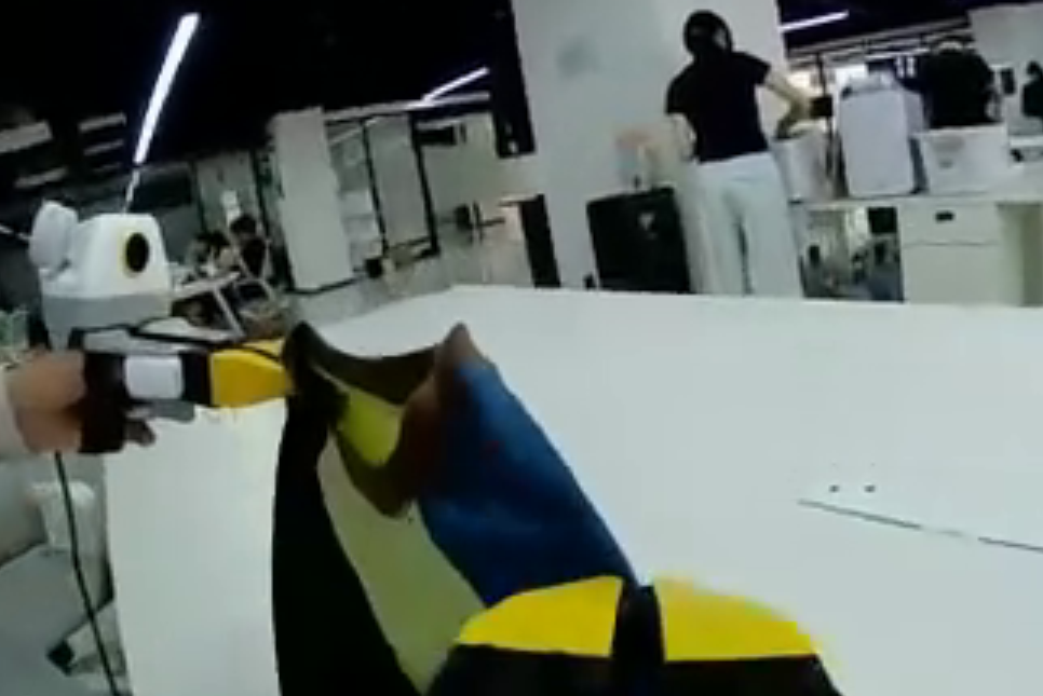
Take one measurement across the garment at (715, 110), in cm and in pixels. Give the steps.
Physical span ≈ 40.8 cm
Edges: (715, 56), (715, 160)
Span in pixels = 160 - 56 = 104 px
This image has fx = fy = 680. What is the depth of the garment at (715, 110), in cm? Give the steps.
Distance = focal length * physical span / span in pixels = 680 * 40.8 / 104 = 266.8 cm
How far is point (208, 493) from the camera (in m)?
0.740
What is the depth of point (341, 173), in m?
5.998
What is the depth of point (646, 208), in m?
2.911
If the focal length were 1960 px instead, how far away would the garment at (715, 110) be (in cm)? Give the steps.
Distance = focal length * physical span / span in pixels = 1960 * 40.8 / 104 = 768.9 cm
